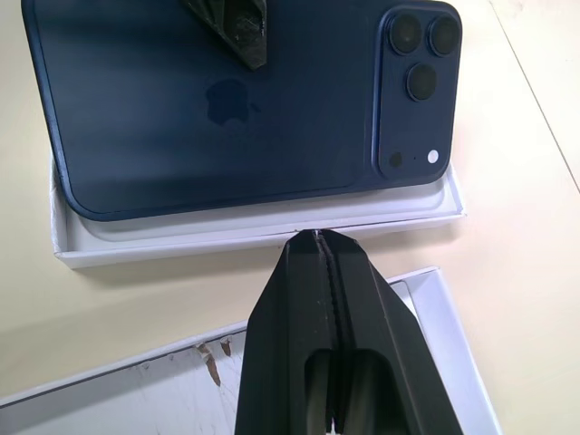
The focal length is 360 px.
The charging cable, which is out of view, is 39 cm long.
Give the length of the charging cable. The charging cable is 39 cm long.
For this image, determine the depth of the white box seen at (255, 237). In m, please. 0.137 m
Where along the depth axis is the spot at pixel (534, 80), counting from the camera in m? 0.256 m
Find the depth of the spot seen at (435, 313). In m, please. 0.157 m
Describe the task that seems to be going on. A gripper seems to be packing a phone into its box or unpacking it.
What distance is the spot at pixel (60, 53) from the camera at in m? 0.108 m
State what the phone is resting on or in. The phone is resting on an open, shallow white box.
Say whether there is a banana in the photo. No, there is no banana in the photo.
